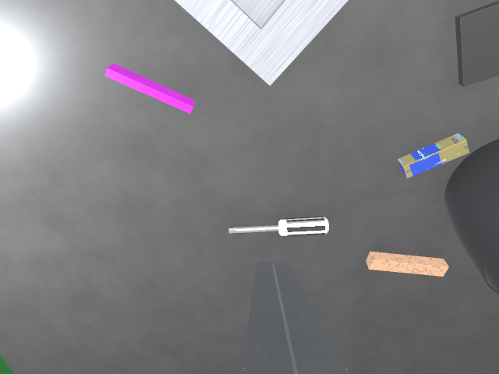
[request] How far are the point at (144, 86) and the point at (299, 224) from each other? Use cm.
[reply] 24.1
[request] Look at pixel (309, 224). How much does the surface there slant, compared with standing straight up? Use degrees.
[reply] 38
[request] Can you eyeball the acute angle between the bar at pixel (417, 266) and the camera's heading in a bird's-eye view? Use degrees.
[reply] 83
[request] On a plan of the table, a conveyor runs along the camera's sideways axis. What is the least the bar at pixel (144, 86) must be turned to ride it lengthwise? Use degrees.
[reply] 26
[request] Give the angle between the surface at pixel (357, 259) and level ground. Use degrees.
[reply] 0
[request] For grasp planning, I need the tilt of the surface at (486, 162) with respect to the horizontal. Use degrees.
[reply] 80
